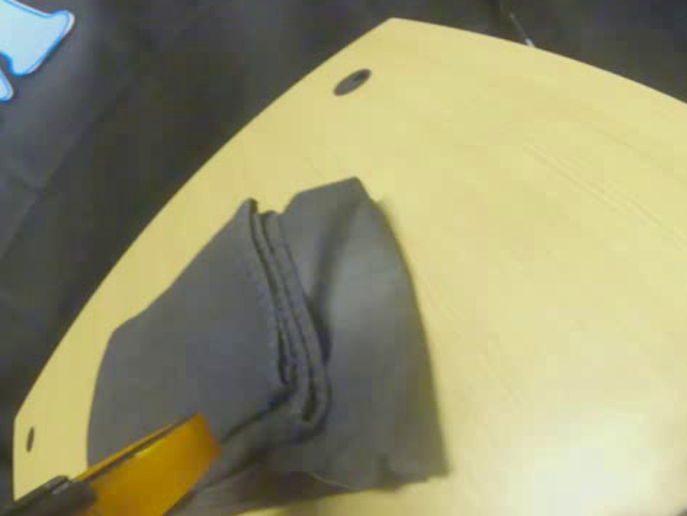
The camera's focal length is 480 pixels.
**Question:** What's the camera's distance to pixel column 464, row 205? In millimetres, please.
**Answer:** 333 millimetres

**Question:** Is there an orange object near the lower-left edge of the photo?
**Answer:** Yes, an orange object is visible near the lower-left edge.

**Question:** Which is at a greater distance from the camera, pixel column 127, row 58 or pixel column 355, row 122?
**Answer:** pixel column 127, row 58

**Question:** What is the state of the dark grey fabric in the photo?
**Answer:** Partly folded

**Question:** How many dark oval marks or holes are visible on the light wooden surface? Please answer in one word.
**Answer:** Two

**Question:** Give the depth of the spot at pixel column 323, row 358 relative to the camera. In millimetres, please.
**Answer:** 287 millimetres

**Question:** How far back is pixel column 230, row 67 relative to pixel column 494, row 429, as seen by the camera? In millimetres, please.
**Answer:** 649 millimetres

